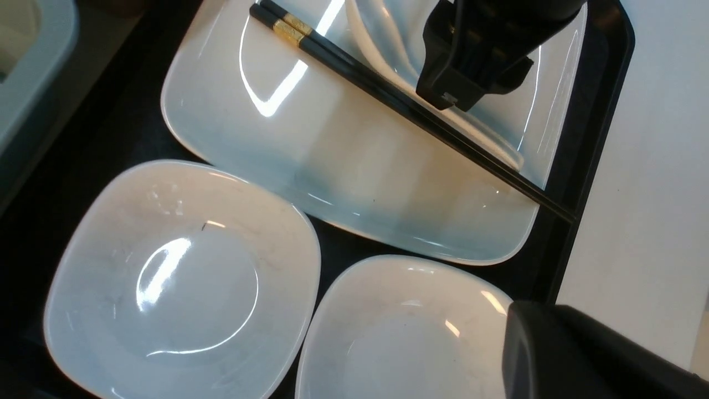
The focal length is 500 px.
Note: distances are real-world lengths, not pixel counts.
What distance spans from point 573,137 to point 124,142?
291 millimetres

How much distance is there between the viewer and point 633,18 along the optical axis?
387mm

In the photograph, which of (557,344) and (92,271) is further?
(92,271)

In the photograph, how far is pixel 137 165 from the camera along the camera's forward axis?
0.26 metres

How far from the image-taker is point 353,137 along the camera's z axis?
0.31 metres

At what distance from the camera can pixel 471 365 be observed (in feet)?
0.95

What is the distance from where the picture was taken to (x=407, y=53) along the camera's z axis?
0.33 meters

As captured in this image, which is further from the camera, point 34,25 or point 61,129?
point 61,129

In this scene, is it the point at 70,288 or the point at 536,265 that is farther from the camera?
the point at 536,265

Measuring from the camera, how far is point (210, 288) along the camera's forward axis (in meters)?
0.27

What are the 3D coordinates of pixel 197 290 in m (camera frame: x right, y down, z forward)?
(-0.086, 0.046, 0.272)

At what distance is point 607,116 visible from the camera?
13.82 inches

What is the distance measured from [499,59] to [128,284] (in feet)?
0.71

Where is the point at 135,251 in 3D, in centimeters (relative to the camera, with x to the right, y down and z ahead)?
(-11.8, 2.5, 26.9)

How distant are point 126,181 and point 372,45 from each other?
171mm

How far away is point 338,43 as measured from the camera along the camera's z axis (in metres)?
0.33

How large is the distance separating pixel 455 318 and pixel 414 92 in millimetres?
142

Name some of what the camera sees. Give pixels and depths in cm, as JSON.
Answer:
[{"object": "spoon", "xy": [382, 44], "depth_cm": 33.1}]
